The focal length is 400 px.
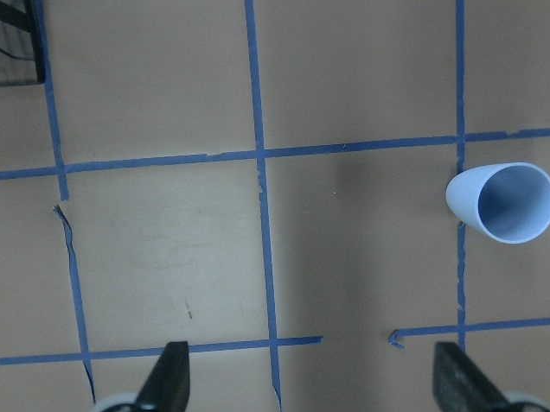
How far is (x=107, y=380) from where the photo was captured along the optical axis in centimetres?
51.9

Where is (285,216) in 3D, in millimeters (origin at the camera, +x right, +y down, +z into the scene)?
(13, 13, 492)

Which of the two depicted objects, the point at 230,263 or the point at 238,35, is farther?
the point at 230,263

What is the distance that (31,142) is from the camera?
479 millimetres

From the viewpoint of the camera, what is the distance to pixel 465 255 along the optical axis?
49.8 centimetres

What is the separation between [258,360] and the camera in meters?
0.52

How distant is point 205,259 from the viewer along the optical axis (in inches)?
19.63

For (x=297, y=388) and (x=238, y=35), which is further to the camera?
(x=297, y=388)

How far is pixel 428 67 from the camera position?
46.9cm

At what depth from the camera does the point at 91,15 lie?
46.1 cm

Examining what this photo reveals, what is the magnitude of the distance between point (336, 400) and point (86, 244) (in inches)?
14.81

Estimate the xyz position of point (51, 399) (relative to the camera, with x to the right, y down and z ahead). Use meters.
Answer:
(-0.292, 0.253, 0.521)

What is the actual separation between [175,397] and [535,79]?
20.75 inches

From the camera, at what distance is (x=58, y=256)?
1.632ft

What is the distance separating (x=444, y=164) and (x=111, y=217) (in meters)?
0.41

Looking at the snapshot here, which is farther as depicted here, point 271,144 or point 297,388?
point 297,388

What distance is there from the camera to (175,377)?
5.01 inches

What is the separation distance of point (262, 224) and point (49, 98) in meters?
0.29

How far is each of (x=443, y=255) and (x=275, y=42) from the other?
0.33m

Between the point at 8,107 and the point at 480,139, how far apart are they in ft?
1.84

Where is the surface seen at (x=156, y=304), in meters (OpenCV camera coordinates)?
(-0.149, 0.124, 0.506)
